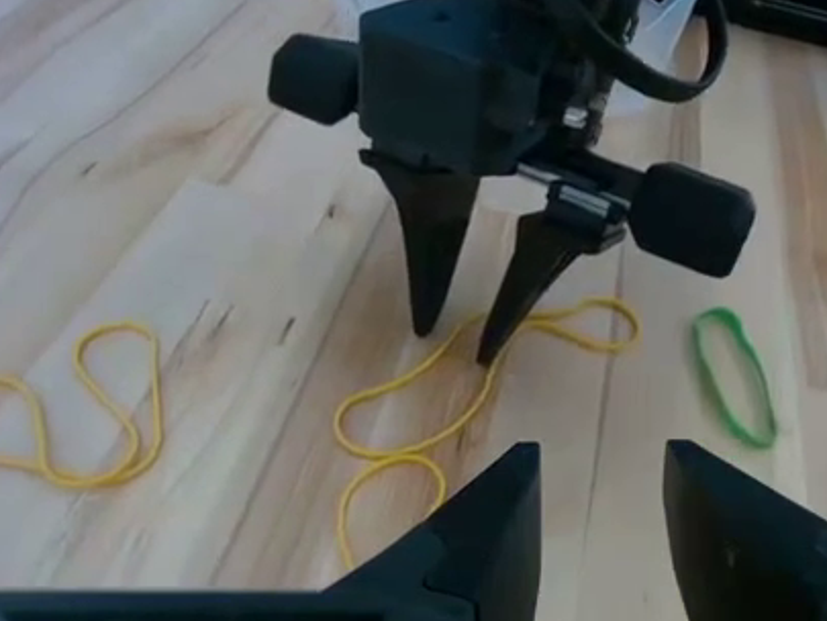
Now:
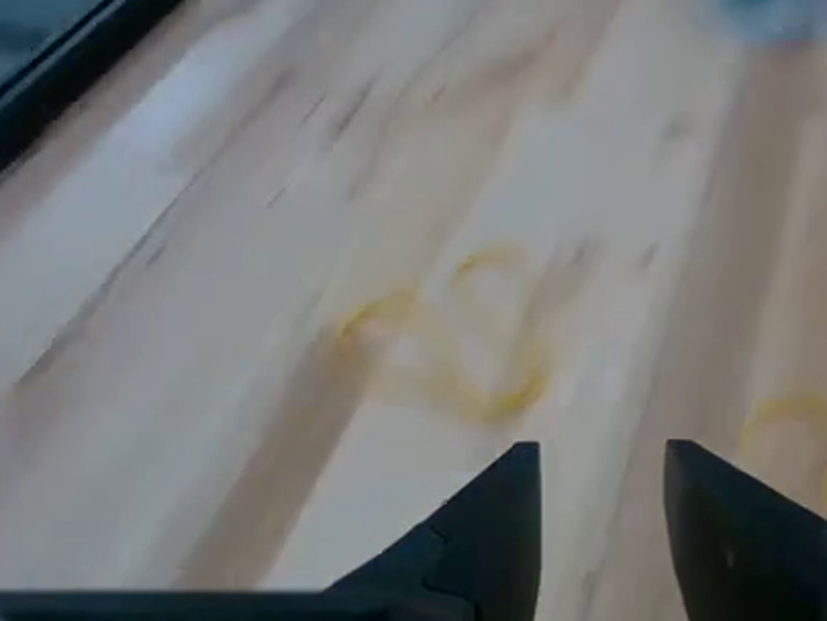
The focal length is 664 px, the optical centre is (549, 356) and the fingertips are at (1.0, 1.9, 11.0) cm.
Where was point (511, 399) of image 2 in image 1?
[118, 471]
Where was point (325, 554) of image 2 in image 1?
out of view
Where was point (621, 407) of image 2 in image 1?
[237, 474]
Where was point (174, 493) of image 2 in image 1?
out of view
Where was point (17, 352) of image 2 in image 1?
out of view
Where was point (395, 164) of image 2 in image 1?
[28, 235]
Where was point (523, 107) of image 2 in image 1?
[184, 186]
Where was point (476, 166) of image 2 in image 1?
[122, 241]
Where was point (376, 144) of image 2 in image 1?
[7, 214]
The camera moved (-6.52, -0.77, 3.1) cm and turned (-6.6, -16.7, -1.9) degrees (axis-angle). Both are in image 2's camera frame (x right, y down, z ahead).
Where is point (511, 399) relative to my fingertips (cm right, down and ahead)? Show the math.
Match in image 1: (118, 471)
Lens distortion: small
Without the rotation = (118, 471) rotated by (6.6, 16.7, 1.9) degrees = (356, 374)
Disparity in x = 356 - 511 = -155 px
Pixels from centre = 356 - 549 = -193 px
Depth = (focal length * move right - pixels from centre * move ahead) / disparity = (664 * (-6.52) - (-193) * 3.1) / (-155) = (-4329.28 - (-598.3)) / (-155) = -3730.98 / (-155) = 24.1 cm
Right of the camera = (x - centre x) * depth / focal length = (511 - 549) * 24.1 / 664 = -1.4 cm
Down from the camera = (y - centre y) * depth / focal length = (399 - 356) * 24.1 / 664 = 1.6 cm
From the fingertips = (right, down, depth) - fingertips = (-1.4, 1.6, 24.1) - (1.0, 1.9, 11.0) = (-2.4, -0.3, 13.1) cm
Would closing now pinch that exact spot? no
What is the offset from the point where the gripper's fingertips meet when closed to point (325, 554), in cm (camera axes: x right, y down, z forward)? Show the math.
Match in image 1: out of view, so can't triangulate
Depth by eye ~ 21.0 cm
Right of the camera = (x - centre x) * depth / focal length = (325 - 549) * 21.0 / 664 = -7.1 cm
Down from the camera = (y - centre y) * depth / focal length = (554 - 356) * 21.0 / 664 = 6.3 cm
From the fingertips = (right, down, depth) - fingertips = (-7.1, 6.3, 21.0) - (1.0, 1.9, 11.0) = (-8.1, 4.4, 10.0) cm
Would closing now pinch that exact spot? no
